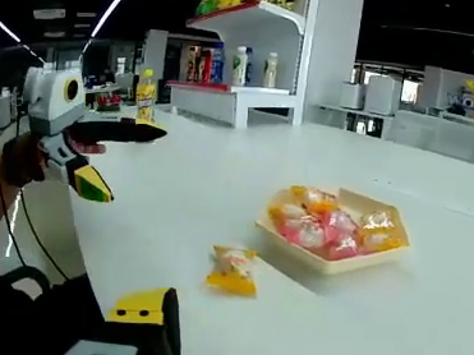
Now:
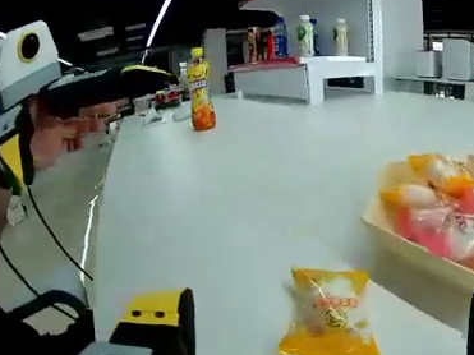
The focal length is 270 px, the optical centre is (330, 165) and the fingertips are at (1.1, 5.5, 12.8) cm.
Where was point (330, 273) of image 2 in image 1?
[235, 249]
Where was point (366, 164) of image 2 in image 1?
[268, 187]
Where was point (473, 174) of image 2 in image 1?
[336, 201]
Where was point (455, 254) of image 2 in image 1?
[303, 243]
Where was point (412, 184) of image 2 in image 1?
[290, 204]
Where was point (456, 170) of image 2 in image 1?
[320, 198]
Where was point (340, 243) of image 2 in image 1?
[243, 235]
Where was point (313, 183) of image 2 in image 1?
[229, 197]
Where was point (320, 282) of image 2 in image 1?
[228, 251]
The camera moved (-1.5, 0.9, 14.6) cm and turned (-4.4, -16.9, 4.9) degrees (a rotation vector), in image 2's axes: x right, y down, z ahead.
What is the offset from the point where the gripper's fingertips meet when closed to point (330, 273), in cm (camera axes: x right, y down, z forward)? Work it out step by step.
Match in image 1: (235, 249)
Lens distortion: too large to triangulate
Depth by eye ≈ 15.8 cm
Right of the camera ≈ 0.0 cm
Down from the camera ≈ 6.7 cm
From the fingertips = (right, down, depth) - fingertips = (0.0, 6.7, 15.8) - (1.1, 5.5, 12.8) = (-1.1, 1.2, 3.0) cm
Would closing now pinch that exact spot? no
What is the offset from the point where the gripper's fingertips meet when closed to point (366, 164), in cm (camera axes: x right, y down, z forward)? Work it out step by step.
Match in image 1: (268, 187)
Lens distortion: too large to triangulate
Depth by eye ≈ 38.3 cm
Right of the camera = (x - centre x) × depth / focal length = (366 - 330) × 38.3 / 270 = 5.1 cm
Down from the camera = (y - centre y) × depth / focal length = (164 - 165) × 38.3 / 270 = -0.1 cm
From the fingertips = (right, down, depth) - fingertips = (5.1, -0.1, 38.3) - (1.1, 5.5, 12.8) = (4.0, -5.6, 25.5) cm
Would closing now pinch that exact spot? no
